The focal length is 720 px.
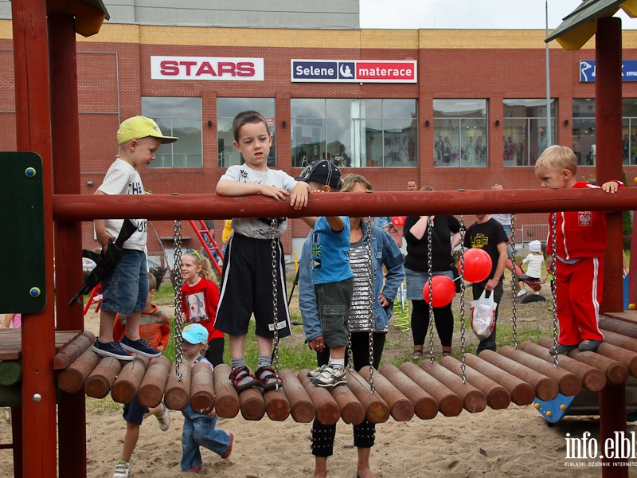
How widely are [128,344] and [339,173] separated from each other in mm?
1518

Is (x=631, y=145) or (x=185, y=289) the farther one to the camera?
(x=631, y=145)

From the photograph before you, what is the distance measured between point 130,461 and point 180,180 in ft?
79.7

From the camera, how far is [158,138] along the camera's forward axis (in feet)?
13.5

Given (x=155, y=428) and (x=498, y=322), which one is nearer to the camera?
(x=155, y=428)

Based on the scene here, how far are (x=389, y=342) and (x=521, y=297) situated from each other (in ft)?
14.2

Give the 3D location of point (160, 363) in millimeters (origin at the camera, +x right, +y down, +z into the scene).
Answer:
(-813, 642, 3730)

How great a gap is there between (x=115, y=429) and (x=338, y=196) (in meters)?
3.58

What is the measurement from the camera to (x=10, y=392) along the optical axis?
10.9 feet

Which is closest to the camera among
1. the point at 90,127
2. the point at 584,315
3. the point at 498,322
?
the point at 584,315

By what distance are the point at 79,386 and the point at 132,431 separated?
1.71m

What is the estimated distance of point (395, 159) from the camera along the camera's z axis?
101 ft

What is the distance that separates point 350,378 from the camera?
376 cm

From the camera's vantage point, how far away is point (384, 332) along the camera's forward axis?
4781 millimetres

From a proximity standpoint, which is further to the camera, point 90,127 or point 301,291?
point 90,127

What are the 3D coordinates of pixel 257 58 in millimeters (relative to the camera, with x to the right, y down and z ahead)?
(-2485, -7366, 29508)

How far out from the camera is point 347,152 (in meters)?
30.2

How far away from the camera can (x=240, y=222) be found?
12.0 feet

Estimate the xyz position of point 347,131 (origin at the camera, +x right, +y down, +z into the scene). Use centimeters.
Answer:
(122, -452, 3017)

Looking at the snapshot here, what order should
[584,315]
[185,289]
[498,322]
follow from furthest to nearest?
1. [498,322]
2. [185,289]
3. [584,315]

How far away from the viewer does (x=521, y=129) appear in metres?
31.2

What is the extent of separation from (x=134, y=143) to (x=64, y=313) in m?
1.03

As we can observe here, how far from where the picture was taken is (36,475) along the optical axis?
320 centimetres
